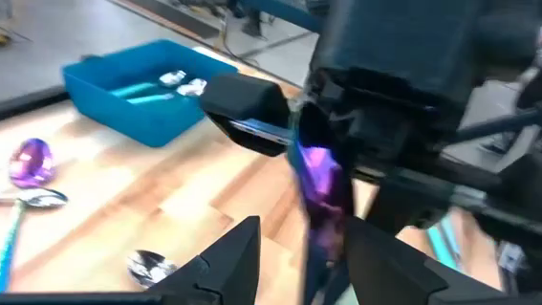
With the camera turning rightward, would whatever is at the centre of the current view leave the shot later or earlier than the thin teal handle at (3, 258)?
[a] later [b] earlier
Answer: a
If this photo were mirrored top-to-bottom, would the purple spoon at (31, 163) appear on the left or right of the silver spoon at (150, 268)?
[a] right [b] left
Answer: b
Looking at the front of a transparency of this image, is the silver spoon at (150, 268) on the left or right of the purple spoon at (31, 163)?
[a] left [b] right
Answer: b
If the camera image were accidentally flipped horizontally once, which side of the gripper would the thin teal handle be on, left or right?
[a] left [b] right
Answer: b
